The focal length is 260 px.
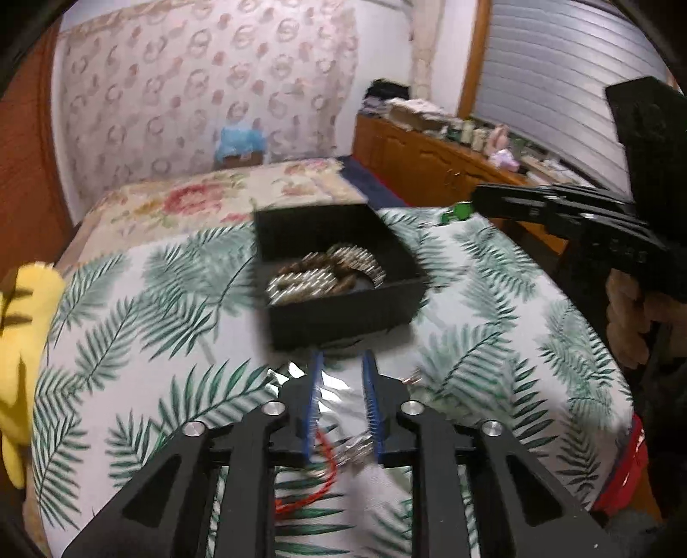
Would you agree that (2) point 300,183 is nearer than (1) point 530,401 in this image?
No

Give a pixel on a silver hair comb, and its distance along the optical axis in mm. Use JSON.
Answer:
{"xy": [344, 404], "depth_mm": 176}

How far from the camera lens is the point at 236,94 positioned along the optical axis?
139.7cm

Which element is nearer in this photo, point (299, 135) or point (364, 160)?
point (299, 135)

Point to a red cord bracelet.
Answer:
(318, 485)

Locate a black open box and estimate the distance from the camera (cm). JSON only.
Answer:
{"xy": [344, 275], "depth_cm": 25.4}

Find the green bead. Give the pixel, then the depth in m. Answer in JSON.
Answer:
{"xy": [462, 211], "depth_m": 0.144}

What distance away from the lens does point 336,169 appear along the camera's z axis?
4.284 feet

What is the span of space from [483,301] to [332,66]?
2.151 meters

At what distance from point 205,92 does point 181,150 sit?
462 mm

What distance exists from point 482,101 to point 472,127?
0.277 m

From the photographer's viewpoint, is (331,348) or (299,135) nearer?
(331,348)

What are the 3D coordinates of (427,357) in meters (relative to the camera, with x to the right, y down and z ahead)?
(0.072, 0.056, 0.213)

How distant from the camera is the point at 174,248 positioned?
26.9cm

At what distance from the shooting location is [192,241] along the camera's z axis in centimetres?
28.2

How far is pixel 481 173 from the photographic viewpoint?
117.3 cm

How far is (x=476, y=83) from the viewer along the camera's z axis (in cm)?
129.4

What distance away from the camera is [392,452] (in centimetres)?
6.5

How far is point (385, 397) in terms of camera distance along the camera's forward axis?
0.086 meters

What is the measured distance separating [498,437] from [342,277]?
0.208 meters

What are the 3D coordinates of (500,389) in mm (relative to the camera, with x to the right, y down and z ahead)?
(140, 87, 194)
